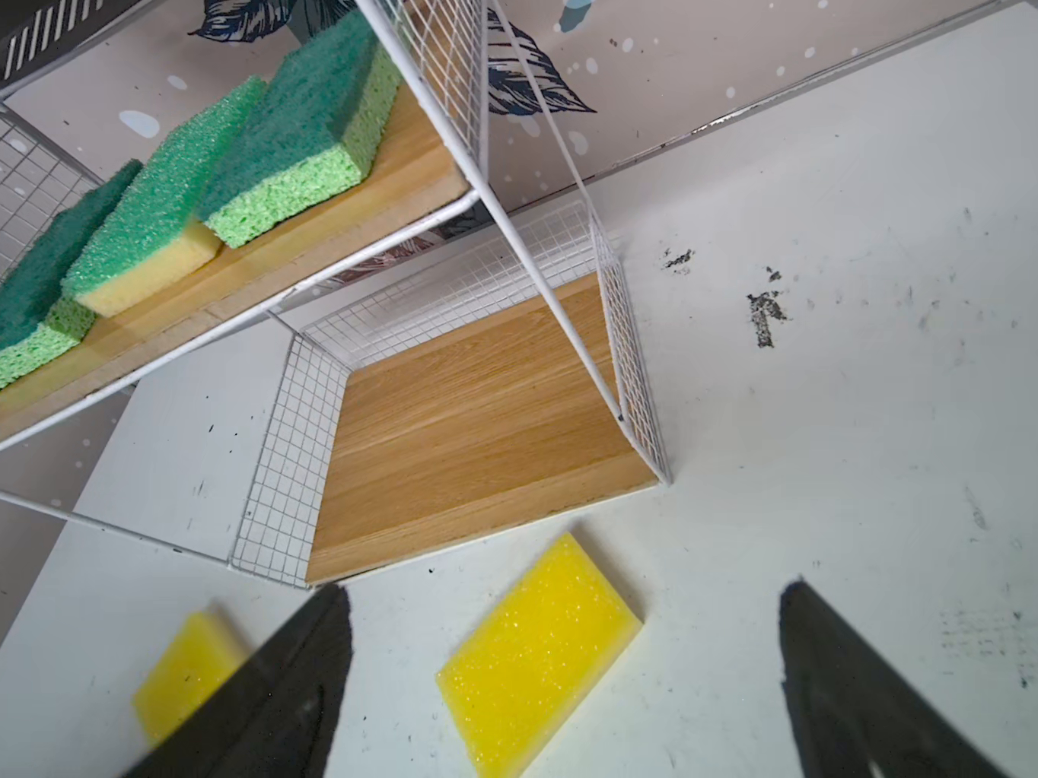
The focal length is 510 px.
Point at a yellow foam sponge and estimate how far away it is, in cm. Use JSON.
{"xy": [514, 681], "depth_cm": 29.4}
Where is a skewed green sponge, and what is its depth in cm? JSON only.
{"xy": [31, 324], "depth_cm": 21.6}
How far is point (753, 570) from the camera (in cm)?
29.3
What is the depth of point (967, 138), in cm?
39.1
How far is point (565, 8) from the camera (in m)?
0.476
